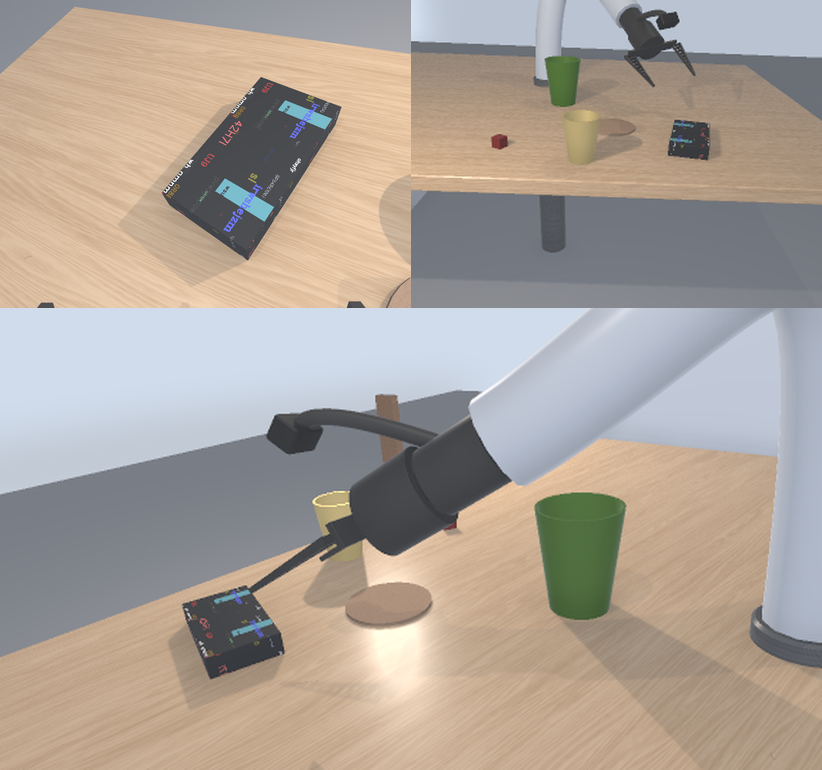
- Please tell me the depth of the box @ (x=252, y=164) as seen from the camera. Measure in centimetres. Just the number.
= 22
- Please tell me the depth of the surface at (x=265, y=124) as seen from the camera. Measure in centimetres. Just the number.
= 24
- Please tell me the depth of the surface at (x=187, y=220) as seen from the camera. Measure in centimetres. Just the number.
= 23
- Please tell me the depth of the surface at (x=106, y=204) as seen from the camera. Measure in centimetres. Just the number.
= 25
